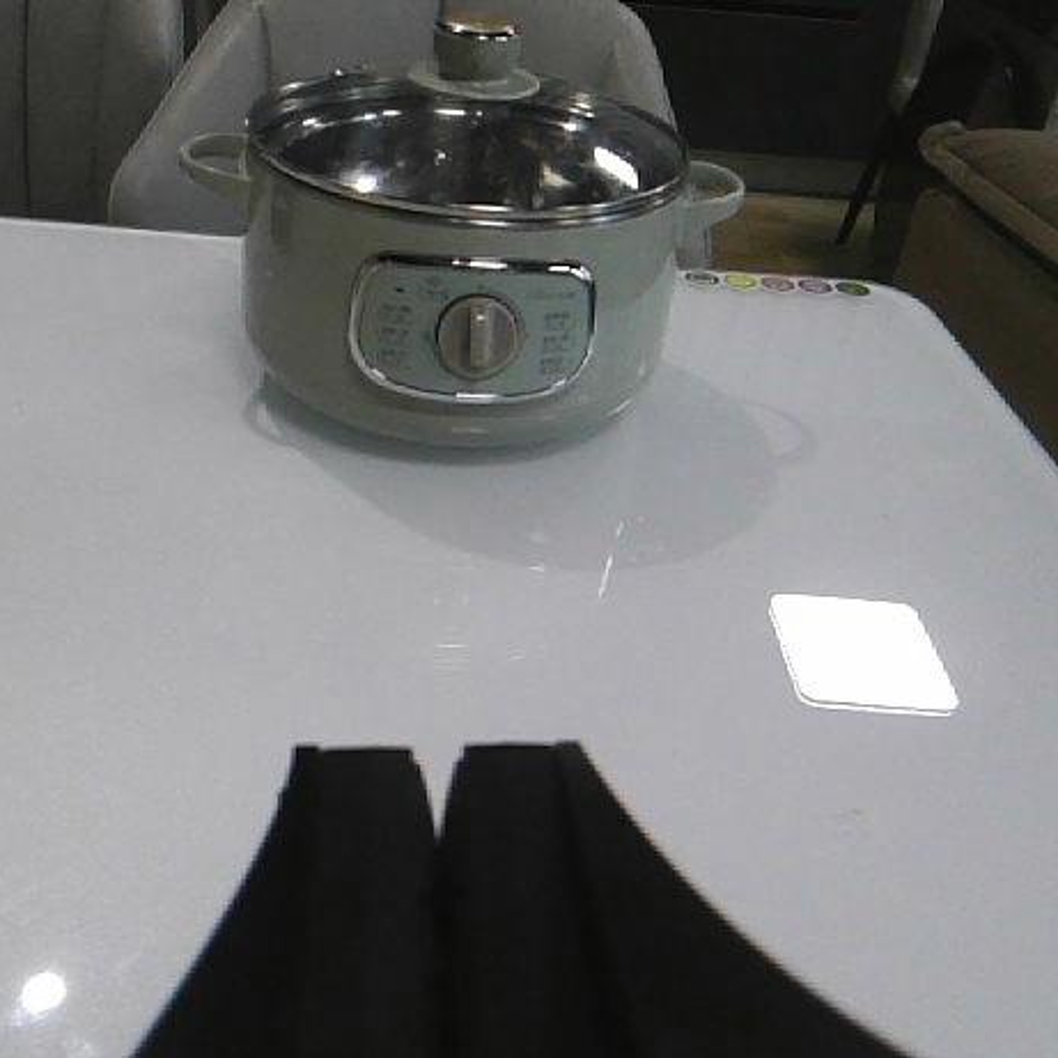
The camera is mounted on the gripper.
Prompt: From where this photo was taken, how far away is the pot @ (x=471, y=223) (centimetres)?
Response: approximately 52 centimetres

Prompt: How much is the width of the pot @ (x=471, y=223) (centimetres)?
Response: approximately 25 centimetres

